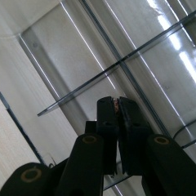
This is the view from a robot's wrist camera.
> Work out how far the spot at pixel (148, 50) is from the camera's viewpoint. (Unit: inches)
The spot at pixel (148, 50) sits about 4.6in away.
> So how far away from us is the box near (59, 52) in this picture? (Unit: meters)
Roughly 0.127m.
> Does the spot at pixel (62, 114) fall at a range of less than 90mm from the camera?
No
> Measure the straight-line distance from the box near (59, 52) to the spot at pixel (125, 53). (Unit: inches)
Around 1.8in, point to point.
